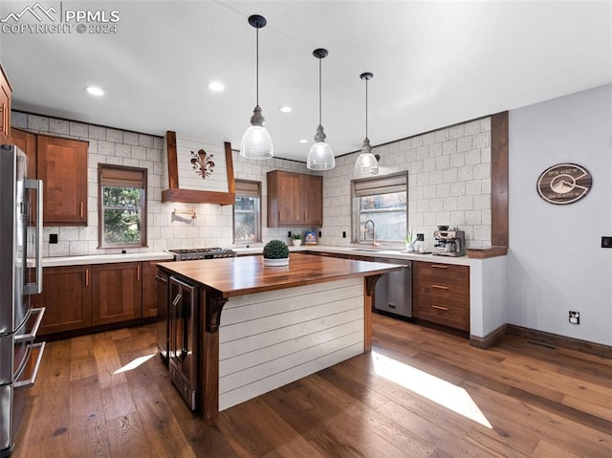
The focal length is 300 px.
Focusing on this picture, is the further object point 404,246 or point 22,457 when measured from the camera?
point 404,246

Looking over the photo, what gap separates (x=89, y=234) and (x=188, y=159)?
1.65 meters

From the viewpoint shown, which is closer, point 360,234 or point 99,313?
point 99,313

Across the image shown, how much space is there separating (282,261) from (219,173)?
2.63 meters

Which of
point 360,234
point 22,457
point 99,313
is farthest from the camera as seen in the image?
point 360,234

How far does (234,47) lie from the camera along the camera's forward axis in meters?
2.22

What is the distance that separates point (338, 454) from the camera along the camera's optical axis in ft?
5.34

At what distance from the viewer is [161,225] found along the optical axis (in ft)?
14.5

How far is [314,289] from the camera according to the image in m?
2.57

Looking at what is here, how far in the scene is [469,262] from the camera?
3.23 meters

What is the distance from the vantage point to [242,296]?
2.11 m

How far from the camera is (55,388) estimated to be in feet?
7.53

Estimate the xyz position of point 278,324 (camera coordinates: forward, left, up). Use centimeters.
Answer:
(233, 21, -75)

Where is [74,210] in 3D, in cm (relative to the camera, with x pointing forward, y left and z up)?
(356, 278, 22)

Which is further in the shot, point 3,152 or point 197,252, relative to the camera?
point 197,252

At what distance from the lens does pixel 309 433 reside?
5.90ft

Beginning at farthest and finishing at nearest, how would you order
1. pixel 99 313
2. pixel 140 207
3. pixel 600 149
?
1. pixel 140 207
2. pixel 99 313
3. pixel 600 149

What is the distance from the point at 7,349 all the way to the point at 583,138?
193 inches

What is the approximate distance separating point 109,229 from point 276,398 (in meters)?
3.40

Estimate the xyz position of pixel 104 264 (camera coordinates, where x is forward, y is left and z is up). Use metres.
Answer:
(3.54, 2.40, -0.42)

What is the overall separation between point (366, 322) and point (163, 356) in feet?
6.39

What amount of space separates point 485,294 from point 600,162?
5.50 ft

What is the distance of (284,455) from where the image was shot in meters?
1.63
